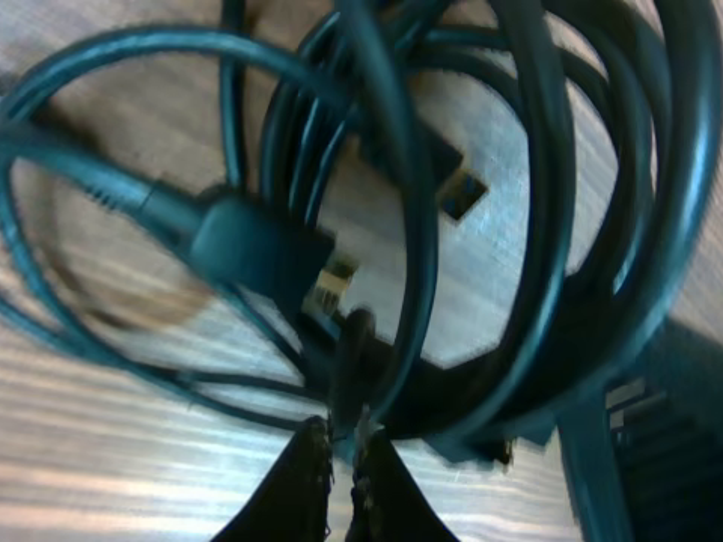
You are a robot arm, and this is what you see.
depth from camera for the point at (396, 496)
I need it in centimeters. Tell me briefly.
The point at (396, 496) lies at roughly 6.5 cm from the camera.
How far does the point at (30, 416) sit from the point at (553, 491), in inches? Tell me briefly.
The distance from the point at (553, 491) to the point at (30, 416) is 14.0 in.
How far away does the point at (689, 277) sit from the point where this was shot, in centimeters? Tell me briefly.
From the lens, the point at (689, 277) is about 27.6 cm away.
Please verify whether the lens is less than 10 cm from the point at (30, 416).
No.
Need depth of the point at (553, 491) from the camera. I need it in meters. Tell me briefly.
From the viewpoint of this photo, the point at (553, 491) is 0.376 m away.
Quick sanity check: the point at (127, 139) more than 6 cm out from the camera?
Yes.
